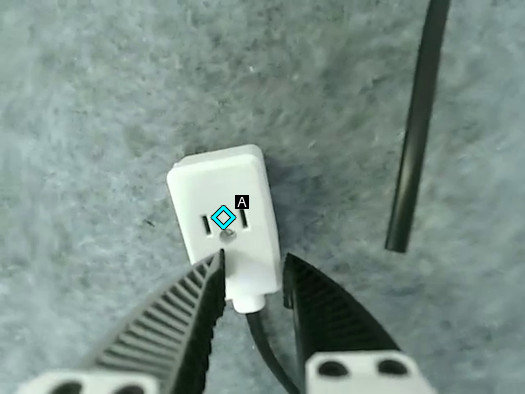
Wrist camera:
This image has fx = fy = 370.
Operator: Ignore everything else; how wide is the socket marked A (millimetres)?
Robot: 28 mm wide.
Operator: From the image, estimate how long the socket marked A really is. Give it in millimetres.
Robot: Somewhere around 45 mm.
